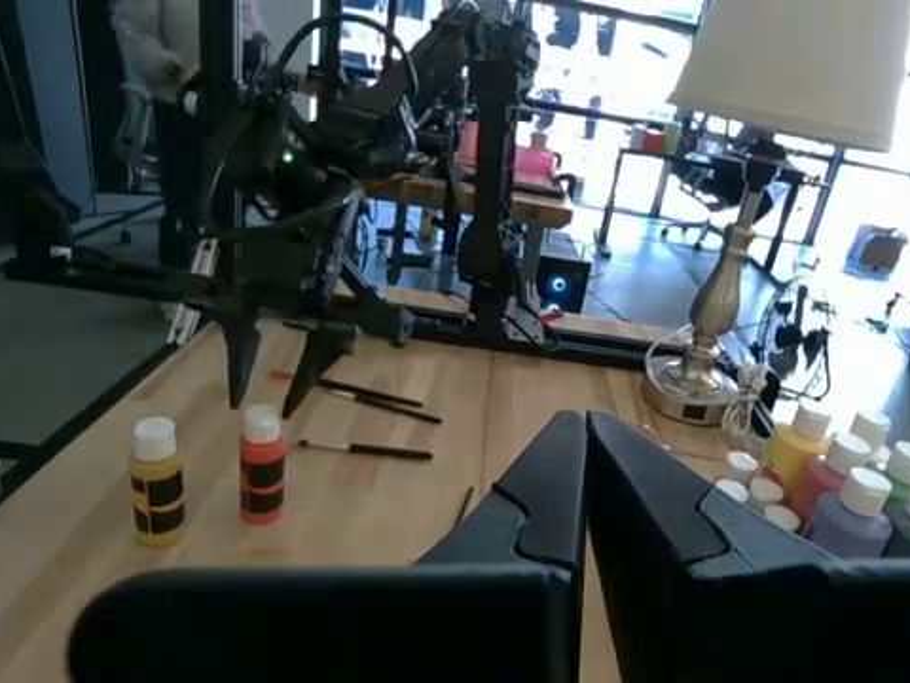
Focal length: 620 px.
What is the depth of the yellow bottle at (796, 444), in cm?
50.9
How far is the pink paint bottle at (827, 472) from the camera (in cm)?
47.6
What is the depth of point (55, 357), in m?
2.08
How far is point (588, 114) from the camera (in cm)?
412.8
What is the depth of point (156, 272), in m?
0.84
